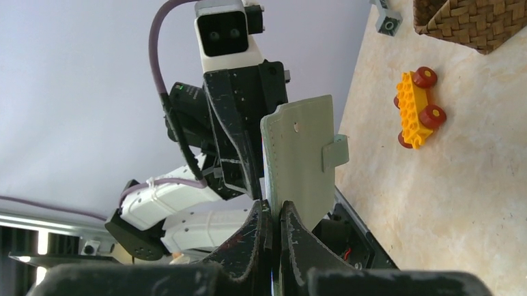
<question>Quick one: depth of the brown woven basket near (472, 23)? Answer in inches. Tell me briefly.</question>
<answer>It's roughly 10.2 in from the lens.</answer>
<question>What's the sideways correction so the jaws line up with the brown woven basket near (472, 23)? Answer in inches. Tell me briefly.</question>
<answer>Close to 6.8 in to the right.</answer>
